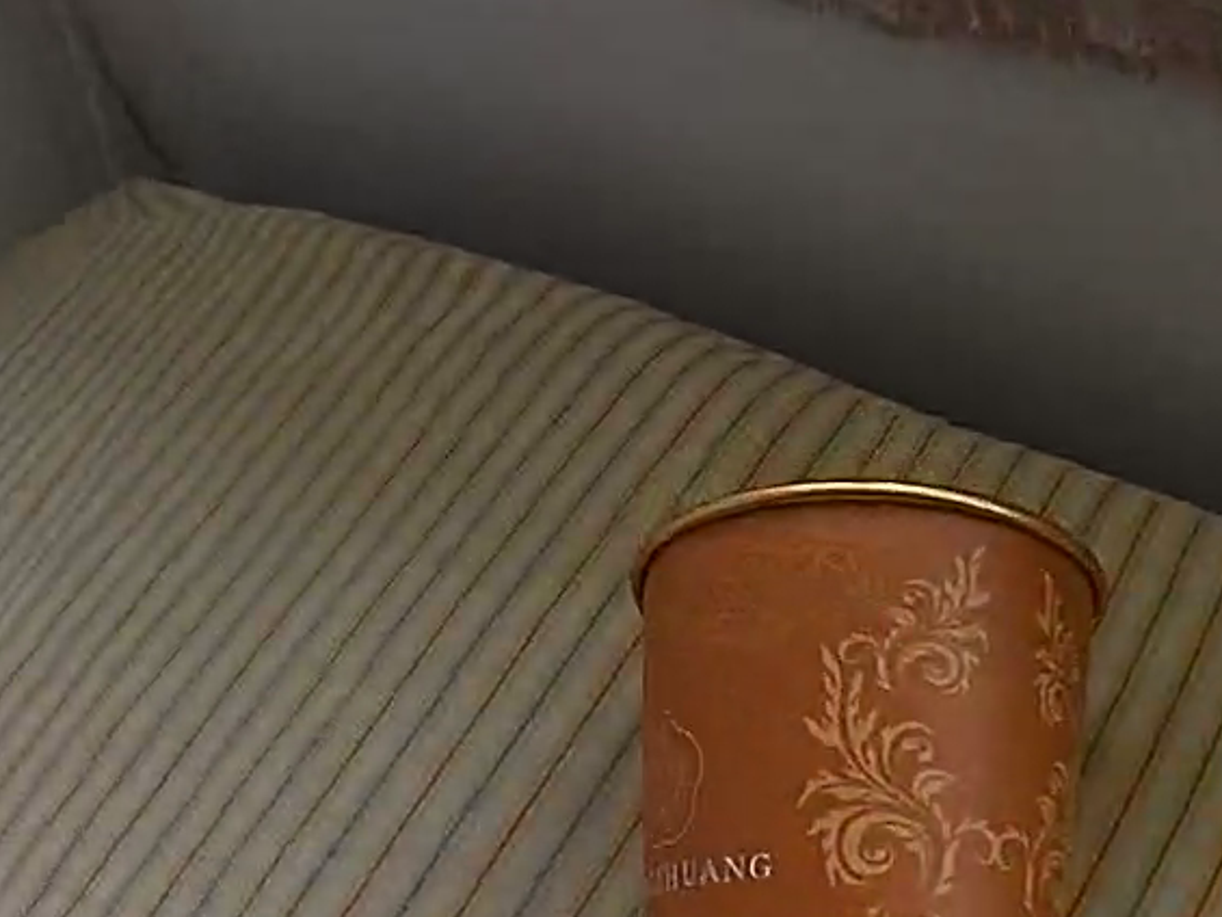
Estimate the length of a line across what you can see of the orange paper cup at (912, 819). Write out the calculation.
Actual size ≈ 5.8 cm
Edges: (641, 804), (1073, 829)
Size in the image = sqrt((1073 - 641)^2 + (829 - 804)^2) = 433 px
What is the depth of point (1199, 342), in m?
0.264
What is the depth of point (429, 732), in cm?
24.7
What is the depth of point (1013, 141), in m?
0.248
